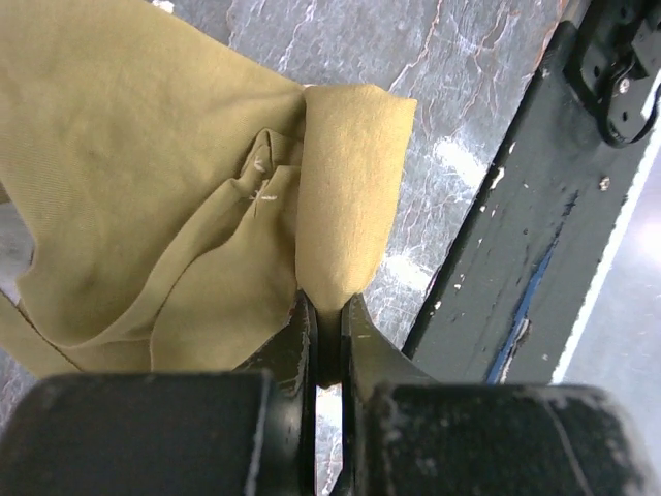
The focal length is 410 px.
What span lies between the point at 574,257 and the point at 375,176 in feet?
0.58

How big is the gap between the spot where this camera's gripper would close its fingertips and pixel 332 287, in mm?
24

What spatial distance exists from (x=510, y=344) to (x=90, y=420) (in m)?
0.23

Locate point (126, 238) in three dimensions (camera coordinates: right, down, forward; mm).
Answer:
(-63, -4, 121)

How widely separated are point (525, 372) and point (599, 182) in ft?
0.41

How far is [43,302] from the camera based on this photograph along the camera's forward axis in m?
0.11

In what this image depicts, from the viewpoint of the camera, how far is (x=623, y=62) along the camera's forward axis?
229mm

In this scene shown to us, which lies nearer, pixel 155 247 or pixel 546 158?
pixel 155 247

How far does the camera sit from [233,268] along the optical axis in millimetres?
133

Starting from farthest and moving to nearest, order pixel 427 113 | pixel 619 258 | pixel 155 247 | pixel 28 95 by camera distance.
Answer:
pixel 619 258, pixel 427 113, pixel 155 247, pixel 28 95

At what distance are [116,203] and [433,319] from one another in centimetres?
14.4

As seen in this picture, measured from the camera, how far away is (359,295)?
134mm

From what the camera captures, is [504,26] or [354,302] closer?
[354,302]

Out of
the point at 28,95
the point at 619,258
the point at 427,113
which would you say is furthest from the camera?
the point at 619,258

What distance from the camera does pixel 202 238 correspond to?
12.9cm

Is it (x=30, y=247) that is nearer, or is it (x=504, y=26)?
(x=30, y=247)

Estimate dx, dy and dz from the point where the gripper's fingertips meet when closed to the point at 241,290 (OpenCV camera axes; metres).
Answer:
(-0.030, -0.005, -0.013)

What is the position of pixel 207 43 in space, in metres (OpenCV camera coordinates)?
(-0.040, -0.063, 0.123)

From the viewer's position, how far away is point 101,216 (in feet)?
0.38

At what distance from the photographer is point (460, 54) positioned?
18.3 centimetres

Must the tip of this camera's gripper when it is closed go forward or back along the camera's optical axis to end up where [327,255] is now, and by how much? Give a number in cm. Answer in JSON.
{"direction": "back", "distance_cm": 2.3}

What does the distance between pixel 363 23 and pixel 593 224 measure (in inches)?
7.44

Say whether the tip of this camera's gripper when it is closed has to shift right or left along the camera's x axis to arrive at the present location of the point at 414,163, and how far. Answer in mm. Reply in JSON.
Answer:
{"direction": "right", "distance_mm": 36}

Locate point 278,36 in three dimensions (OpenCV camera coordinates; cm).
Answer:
(-2.0, -7.5, 14.1)

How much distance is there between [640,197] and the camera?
273mm

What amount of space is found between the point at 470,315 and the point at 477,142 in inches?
3.43

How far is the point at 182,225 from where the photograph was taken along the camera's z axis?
5.03 inches
